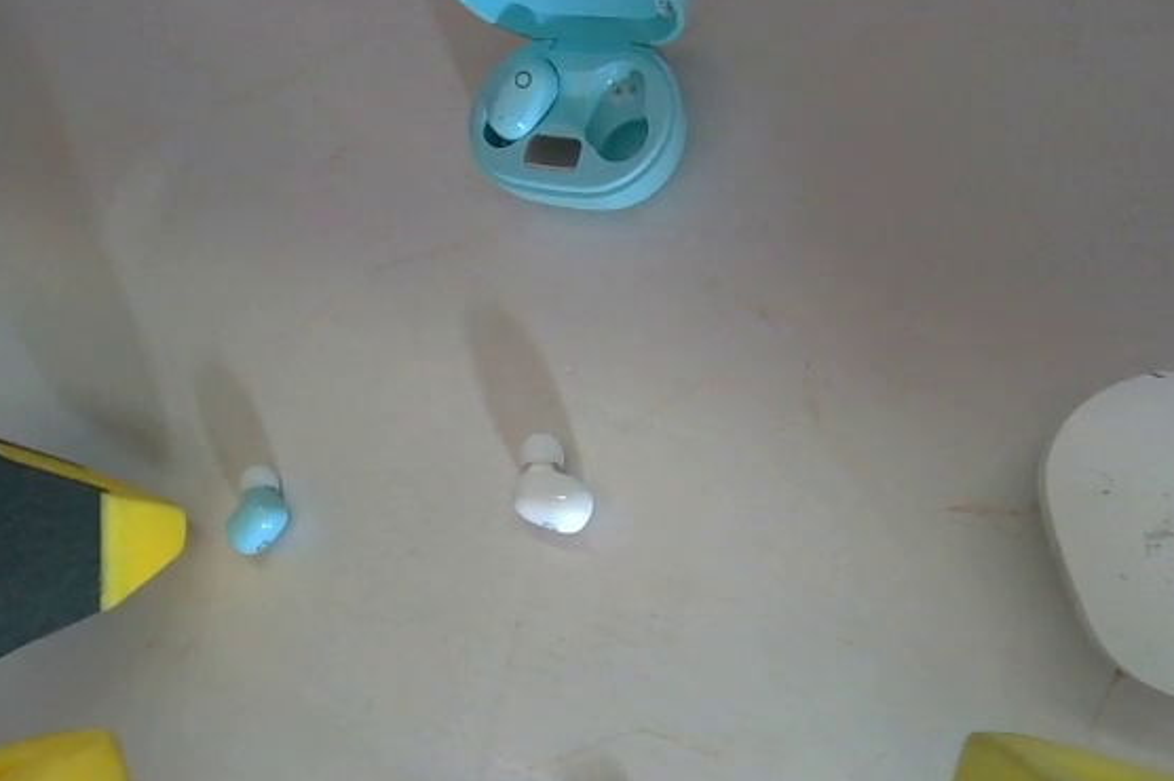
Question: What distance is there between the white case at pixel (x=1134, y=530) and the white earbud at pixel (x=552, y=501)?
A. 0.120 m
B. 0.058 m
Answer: A

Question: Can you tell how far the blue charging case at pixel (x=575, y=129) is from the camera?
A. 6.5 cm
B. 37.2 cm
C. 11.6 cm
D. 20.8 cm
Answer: D

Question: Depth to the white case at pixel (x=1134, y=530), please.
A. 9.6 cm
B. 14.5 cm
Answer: B

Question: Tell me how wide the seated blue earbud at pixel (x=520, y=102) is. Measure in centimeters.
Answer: 1.3 cm

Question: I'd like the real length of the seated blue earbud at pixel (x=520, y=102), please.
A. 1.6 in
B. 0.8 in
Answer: B

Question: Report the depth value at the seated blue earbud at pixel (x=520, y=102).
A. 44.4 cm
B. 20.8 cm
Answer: B

